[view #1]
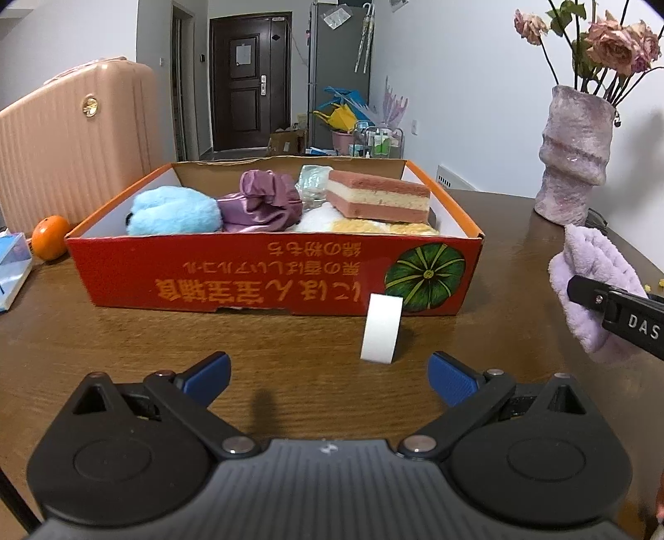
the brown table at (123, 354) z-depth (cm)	18.5
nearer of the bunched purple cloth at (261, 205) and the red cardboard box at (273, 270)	red cardboard box
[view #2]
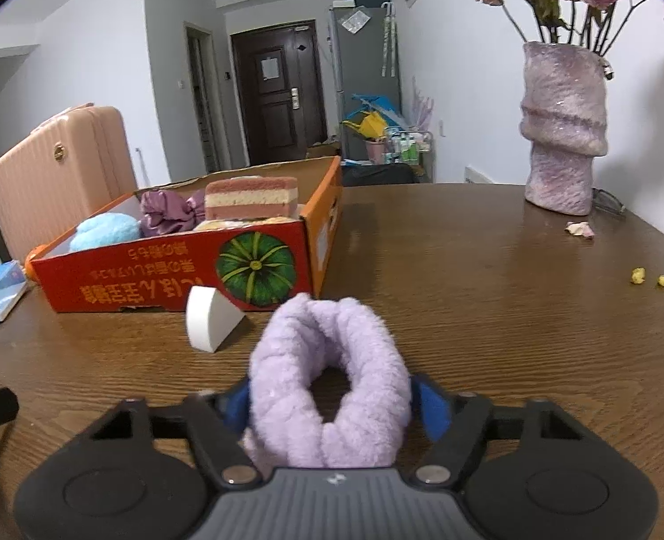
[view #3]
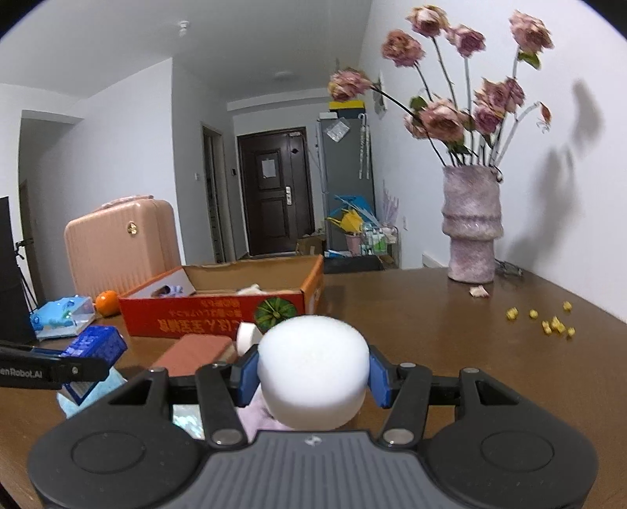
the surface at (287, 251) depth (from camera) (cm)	497.1
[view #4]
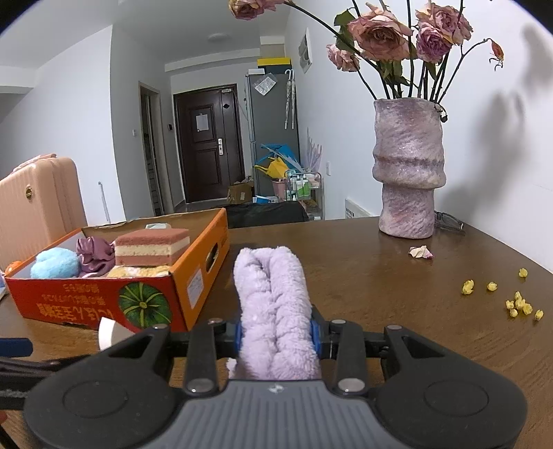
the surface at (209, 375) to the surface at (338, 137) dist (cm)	153.9
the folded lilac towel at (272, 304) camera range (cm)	11.8
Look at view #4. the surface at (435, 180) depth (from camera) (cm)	34.8
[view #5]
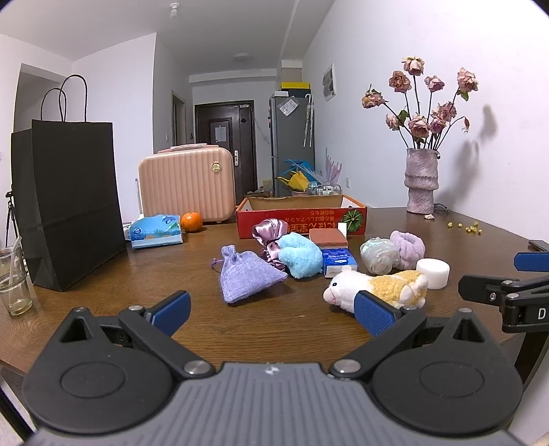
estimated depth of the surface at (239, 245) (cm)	59.1
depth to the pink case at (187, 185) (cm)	74.4
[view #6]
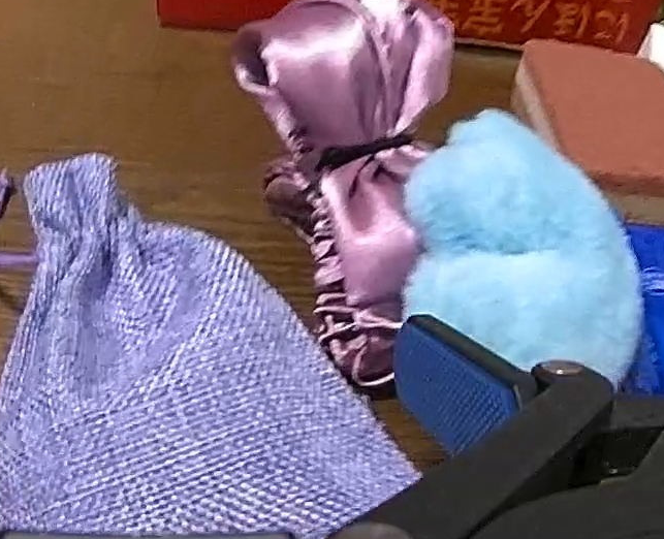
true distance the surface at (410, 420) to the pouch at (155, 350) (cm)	7.8
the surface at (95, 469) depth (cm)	14.2
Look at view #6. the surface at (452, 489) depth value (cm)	7.8
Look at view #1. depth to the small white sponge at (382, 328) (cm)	18.6
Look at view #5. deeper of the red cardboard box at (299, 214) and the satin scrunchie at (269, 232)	red cardboard box
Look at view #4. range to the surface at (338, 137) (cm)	138.4
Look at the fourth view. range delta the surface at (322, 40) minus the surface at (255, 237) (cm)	77.2
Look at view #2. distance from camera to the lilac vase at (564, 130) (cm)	31.3
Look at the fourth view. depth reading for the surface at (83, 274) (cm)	28.1
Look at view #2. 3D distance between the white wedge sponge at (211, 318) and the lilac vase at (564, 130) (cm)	43.9
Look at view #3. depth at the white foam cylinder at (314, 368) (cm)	11.2
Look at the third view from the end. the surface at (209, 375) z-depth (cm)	6.1
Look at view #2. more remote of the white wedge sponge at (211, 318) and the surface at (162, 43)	surface at (162, 43)
